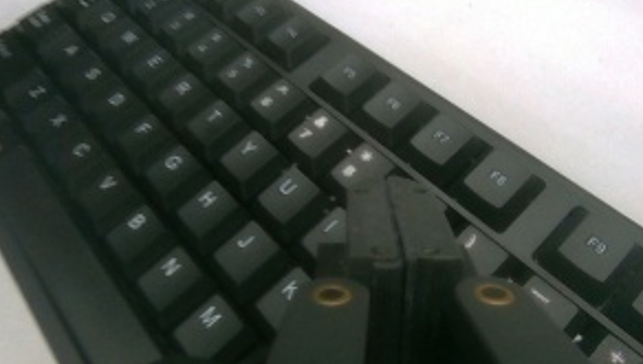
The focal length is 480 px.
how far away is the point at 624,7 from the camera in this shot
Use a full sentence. In this image, the depth of the point at 624,7 is roughly 17.7 cm.
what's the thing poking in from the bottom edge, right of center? a black two-jaw gripper
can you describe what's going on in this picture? a black computer keyboard lies at an angle on a white surface, seen from above. a dark gripper with two jaws pressed together reaches in from the bottom and covers some of the keys. the image is a bit soft and washed out.
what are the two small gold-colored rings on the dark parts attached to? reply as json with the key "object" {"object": "gripper"}
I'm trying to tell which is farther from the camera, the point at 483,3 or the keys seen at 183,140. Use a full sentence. Between the point at 483,3 and the keys seen at 183,140, the object deeper in the scene is the point at 483,3.
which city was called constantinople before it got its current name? it was istanbul, in what is now turkey.
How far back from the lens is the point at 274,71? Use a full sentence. The point at 274,71 has a depth from the camera of 15.8 cm.
